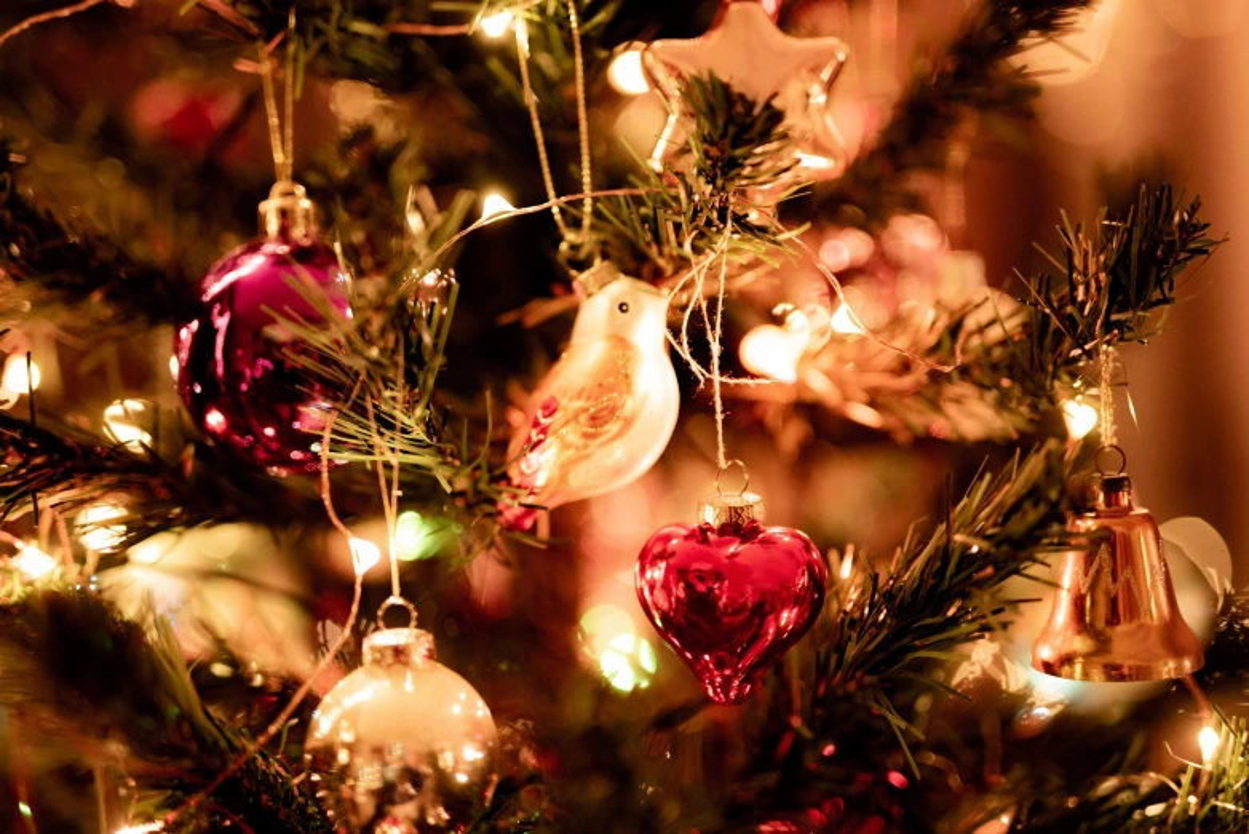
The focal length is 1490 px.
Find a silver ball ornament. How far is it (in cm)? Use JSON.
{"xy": [401, 743], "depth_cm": 34.0}
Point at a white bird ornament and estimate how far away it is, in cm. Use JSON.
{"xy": [596, 401], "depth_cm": 38.1}
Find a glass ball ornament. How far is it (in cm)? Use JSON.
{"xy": [257, 339], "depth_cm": 35.9}
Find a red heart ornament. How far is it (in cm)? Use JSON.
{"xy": [730, 598], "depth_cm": 36.5}
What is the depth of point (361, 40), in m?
0.41
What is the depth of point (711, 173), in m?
0.32
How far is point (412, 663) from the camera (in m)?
0.35
